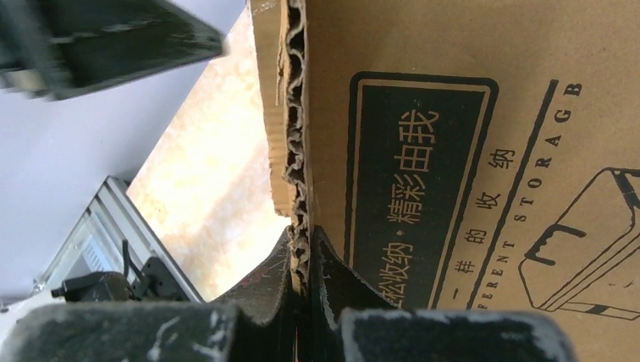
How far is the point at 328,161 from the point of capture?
14.7cm

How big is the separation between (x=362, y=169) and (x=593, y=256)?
108 millimetres

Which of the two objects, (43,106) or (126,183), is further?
(126,183)

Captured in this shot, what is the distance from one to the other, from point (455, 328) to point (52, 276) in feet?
2.676

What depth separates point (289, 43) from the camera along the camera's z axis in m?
0.076

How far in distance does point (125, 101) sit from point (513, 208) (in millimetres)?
625

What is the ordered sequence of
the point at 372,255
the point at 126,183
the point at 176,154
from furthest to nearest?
the point at 126,183 > the point at 176,154 > the point at 372,255

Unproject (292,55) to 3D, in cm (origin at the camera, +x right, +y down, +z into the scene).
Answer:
(-0.6, -2.6, 7.7)

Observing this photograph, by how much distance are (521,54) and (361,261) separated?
10.6cm

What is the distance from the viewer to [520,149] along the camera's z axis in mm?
139

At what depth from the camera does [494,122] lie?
13.5 cm

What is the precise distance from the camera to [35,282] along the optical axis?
0.663 meters

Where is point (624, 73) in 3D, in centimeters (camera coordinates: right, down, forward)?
(10.1, -3.6, 12.1)

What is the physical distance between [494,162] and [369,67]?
0.203 feet

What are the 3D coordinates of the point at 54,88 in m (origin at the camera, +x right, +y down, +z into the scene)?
(-0.115, -0.040, 0.156)

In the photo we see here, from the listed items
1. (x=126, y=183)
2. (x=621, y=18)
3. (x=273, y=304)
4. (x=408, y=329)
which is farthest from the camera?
(x=126, y=183)

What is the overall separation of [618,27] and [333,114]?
3.72 inches

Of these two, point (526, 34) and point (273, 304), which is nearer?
point (273, 304)

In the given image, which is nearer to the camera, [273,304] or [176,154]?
[273,304]

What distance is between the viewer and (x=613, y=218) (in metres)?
0.147

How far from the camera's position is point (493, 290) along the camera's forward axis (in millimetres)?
173

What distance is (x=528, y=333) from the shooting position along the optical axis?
0.033 m

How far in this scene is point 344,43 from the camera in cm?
12.6
